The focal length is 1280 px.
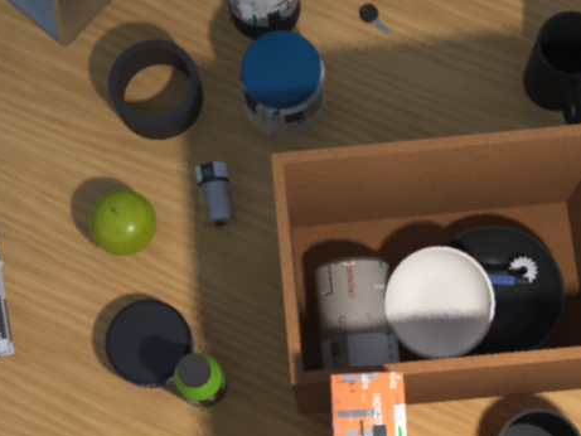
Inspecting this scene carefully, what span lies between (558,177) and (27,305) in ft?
1.79

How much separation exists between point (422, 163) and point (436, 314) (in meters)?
0.17

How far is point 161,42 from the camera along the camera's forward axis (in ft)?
4.31

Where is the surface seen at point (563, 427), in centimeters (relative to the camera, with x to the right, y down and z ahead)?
(25.1, 19.3, 116.9)

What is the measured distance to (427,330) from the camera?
48.09 inches

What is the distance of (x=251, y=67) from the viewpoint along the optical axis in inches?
49.34

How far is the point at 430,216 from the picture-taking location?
1.30 metres

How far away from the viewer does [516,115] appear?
1.33 meters

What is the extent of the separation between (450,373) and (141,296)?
0.37 m

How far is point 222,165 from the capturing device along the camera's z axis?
129.9cm

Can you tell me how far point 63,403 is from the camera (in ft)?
4.16

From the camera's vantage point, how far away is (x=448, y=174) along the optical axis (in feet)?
3.84

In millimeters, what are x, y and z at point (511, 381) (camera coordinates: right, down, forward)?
(198, 147, 1147)

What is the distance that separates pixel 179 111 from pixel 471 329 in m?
0.37

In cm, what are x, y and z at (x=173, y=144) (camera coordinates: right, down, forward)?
(-12.3, -7.7, 133.6)

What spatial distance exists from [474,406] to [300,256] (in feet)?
0.75

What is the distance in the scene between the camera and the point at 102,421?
1262 mm
